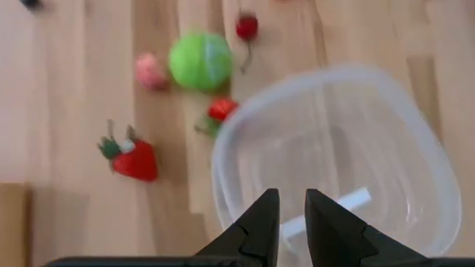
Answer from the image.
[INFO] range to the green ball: 22 centimeters
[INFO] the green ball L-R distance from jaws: Left: 7 centimeters
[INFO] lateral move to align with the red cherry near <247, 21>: Left: 3 centimeters
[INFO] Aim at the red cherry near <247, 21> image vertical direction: Up
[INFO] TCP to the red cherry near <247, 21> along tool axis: 19 centimeters
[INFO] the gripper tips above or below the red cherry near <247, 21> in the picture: Below
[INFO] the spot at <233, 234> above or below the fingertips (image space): Below
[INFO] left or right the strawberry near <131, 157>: Left
